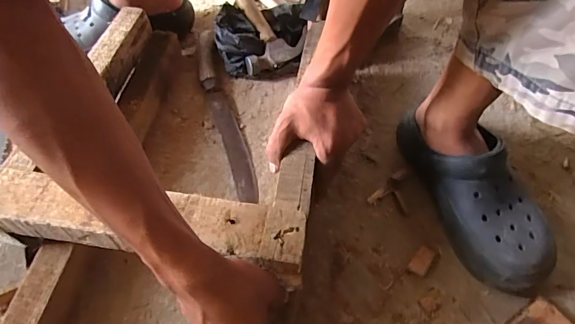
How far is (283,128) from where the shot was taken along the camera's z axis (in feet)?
1.469

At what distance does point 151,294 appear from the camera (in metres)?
0.491

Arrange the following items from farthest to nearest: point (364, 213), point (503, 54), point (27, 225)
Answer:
point (364, 213) → point (27, 225) → point (503, 54)

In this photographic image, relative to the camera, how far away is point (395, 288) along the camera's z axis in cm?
49.1

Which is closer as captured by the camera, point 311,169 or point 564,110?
point 564,110

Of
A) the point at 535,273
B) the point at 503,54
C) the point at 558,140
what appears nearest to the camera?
the point at 503,54

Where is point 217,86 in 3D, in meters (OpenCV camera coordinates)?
(-0.116, -0.125, 0.661)

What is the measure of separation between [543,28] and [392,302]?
333 mm

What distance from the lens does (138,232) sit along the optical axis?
283 millimetres

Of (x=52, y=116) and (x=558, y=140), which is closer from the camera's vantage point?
(x=52, y=116)

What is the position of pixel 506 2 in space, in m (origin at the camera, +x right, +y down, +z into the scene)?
(0.170, -0.123, 0.309)

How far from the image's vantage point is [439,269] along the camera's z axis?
0.501 m

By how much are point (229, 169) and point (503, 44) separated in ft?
1.250

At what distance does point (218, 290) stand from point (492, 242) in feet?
1.059

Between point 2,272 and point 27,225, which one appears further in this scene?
point 2,272

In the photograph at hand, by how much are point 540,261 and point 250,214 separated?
328 mm

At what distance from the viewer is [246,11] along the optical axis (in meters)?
0.702

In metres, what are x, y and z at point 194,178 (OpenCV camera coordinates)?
(-0.136, 0.024, 0.578)

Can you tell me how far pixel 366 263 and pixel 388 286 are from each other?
1.48 inches

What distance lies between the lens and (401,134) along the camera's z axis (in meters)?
0.593

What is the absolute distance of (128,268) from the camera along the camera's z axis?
509mm

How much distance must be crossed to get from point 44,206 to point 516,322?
1.678 ft

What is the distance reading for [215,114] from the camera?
63.2 cm
